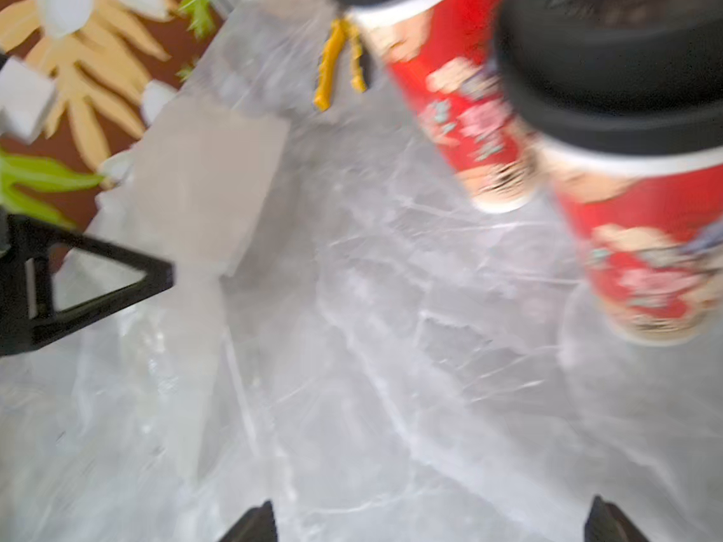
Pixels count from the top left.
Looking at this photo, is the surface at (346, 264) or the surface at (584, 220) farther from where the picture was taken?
the surface at (346, 264)
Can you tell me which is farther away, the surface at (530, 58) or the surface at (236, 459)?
the surface at (236, 459)
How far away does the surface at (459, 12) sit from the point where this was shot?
17.9 centimetres
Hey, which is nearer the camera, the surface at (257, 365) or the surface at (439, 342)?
the surface at (439, 342)
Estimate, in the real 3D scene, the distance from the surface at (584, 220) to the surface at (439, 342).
15.8 centimetres
